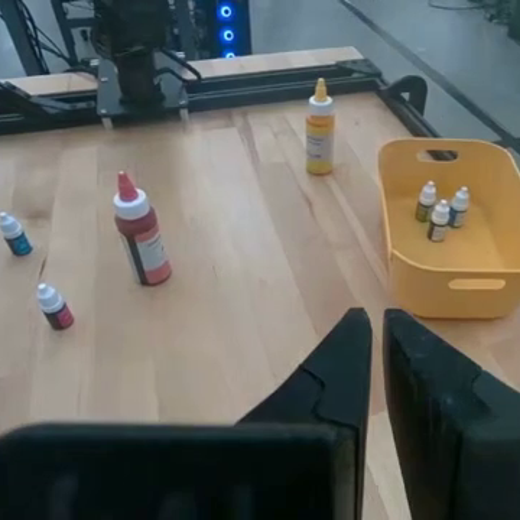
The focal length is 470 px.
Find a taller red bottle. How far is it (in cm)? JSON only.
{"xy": [135, 214], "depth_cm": 40.2}
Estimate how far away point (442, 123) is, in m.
2.56
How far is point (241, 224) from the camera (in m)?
0.53
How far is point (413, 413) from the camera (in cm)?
8.4
